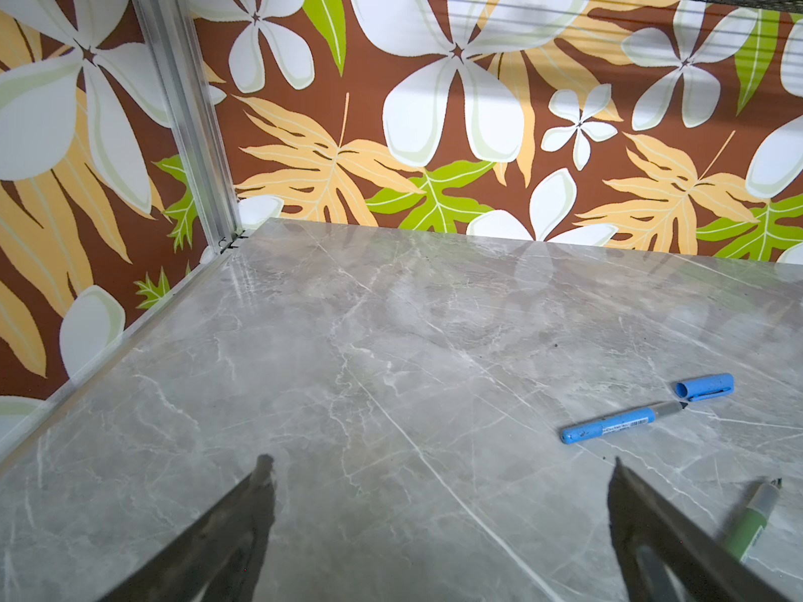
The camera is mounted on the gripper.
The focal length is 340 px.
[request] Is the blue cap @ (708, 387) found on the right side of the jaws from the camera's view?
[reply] yes
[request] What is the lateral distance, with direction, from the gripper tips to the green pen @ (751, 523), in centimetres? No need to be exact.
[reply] 19 to the right
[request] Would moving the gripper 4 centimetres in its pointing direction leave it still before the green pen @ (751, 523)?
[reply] yes
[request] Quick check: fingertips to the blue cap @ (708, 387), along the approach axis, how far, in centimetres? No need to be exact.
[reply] 17
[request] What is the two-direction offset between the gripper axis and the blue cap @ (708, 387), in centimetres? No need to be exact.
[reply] 23 to the right, 11 down
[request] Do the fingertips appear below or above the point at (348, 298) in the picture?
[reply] below
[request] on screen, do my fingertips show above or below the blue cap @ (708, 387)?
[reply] below
